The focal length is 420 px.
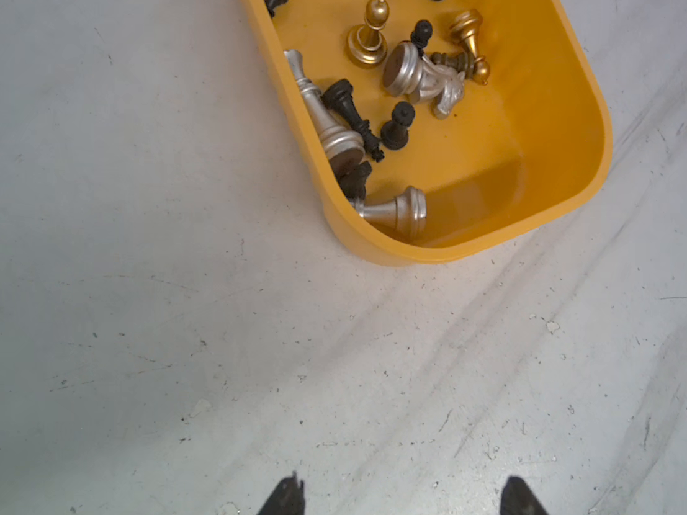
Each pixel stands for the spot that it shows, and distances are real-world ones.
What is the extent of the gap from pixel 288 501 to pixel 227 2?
9.87 inches

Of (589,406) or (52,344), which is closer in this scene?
(52,344)

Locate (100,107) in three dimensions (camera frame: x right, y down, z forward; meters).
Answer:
(-0.119, -0.070, 0.222)

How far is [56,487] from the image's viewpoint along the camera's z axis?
18.8cm

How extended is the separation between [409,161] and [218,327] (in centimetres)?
13.8

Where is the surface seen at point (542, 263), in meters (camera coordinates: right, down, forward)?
(0.129, 0.004, 0.258)

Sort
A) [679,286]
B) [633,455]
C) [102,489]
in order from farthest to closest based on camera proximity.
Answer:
[679,286], [633,455], [102,489]

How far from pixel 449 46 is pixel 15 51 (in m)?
0.236

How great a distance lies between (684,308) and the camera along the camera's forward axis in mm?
274

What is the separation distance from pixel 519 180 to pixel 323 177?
15.3 cm

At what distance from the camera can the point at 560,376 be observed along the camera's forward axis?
0.802 ft

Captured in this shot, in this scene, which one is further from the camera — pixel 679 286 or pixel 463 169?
pixel 679 286

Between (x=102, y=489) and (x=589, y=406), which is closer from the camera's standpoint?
(x=102, y=489)

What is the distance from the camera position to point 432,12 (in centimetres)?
27.4

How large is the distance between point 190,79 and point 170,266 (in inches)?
3.76

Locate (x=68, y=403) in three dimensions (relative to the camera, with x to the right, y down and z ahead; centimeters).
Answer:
(-11.7, 5.9, 19.5)

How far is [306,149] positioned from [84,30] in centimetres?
14.3

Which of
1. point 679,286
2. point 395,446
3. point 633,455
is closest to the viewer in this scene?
point 395,446

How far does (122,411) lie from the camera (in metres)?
0.198

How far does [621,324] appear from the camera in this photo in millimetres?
261

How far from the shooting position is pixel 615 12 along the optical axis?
319mm

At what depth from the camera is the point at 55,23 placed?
0.226 m

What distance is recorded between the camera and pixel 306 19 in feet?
0.830
